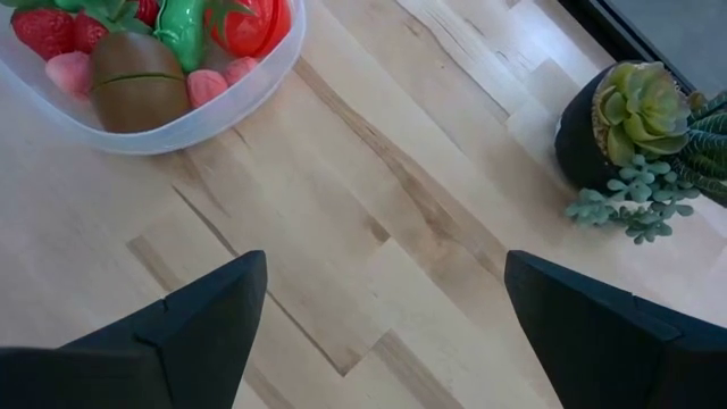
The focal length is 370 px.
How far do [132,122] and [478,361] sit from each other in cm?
26.8

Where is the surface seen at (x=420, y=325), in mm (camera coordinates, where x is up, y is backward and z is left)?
(-82, -252, -40)

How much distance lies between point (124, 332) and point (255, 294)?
0.037m

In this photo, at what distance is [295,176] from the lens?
0.259 meters

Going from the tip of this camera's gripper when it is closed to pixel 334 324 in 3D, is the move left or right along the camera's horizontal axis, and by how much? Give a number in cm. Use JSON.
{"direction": "left", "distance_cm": 2.8}

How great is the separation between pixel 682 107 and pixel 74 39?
1.251ft

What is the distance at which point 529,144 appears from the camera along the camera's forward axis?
0.299 meters

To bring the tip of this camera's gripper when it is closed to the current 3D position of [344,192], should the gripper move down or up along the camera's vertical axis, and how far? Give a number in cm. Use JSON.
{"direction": "up", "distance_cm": 2.7}

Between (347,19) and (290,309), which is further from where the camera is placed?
(347,19)

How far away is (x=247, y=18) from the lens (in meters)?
0.227

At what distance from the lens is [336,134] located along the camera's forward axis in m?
0.271

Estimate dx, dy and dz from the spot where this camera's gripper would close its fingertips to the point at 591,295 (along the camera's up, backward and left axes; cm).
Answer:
(0.0, 3.3, -3.7)

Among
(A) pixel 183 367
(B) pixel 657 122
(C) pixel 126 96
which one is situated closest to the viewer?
(A) pixel 183 367

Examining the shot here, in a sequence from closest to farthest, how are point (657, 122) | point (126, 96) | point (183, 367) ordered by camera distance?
point (183, 367) → point (126, 96) → point (657, 122)

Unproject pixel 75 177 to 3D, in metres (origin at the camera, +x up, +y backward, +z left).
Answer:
(0.017, -0.232, 0.182)

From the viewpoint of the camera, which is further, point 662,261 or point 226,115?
point 662,261

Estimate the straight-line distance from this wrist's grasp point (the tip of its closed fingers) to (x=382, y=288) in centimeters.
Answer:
14.9

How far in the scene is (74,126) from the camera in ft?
0.780

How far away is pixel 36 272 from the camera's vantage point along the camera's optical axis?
217 mm

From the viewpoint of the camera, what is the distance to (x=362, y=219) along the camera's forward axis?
0.261 meters

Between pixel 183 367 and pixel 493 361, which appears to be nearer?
pixel 183 367

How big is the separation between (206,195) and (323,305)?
0.106 meters

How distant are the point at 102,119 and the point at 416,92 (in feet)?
0.695

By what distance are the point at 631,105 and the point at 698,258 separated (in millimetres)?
174

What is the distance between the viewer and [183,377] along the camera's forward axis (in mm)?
64

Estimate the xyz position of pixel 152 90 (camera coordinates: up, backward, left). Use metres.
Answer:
(0.066, -0.212, 0.121)

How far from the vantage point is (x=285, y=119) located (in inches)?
10.47
